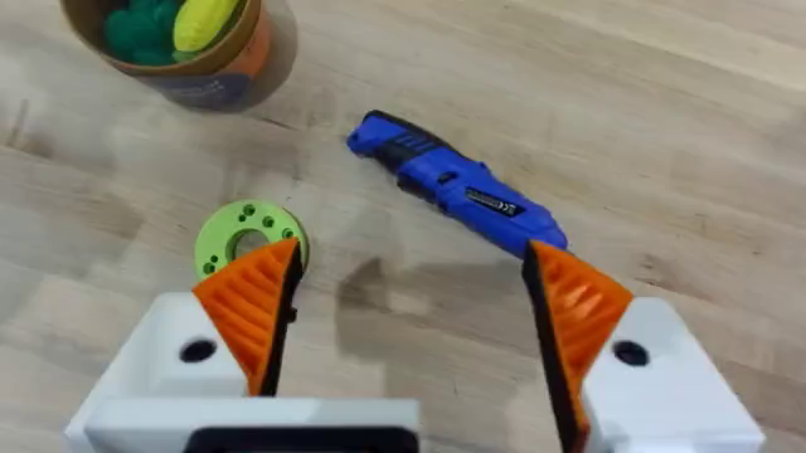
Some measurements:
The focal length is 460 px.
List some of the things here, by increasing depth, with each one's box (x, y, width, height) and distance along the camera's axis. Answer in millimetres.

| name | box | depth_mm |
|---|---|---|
| dark green object | [105, 0, 75, 67] | 337 |
| brown cup | [60, 0, 211, 108] | 345 |
| green plastic ring | [194, 200, 115, 79] | 375 |

